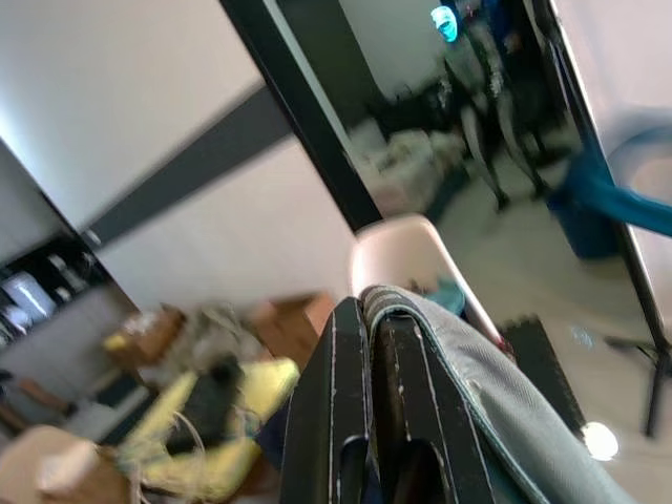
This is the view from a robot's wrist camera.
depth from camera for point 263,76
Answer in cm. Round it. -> It's 129 cm away.
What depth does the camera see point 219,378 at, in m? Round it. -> 0.82 m from the camera.
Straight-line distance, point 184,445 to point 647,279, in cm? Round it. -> Just about 109 cm.
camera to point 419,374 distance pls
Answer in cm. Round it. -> 7 cm.
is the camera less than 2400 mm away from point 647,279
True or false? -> true
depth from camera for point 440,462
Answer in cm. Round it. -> 6 cm, roughly.
